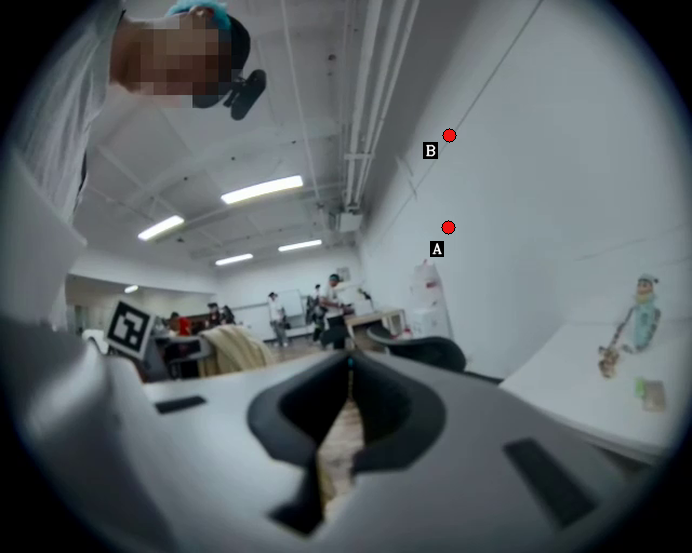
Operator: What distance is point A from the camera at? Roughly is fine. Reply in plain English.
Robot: The depth is 4 ft.
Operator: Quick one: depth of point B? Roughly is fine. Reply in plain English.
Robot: That's 3 ft.
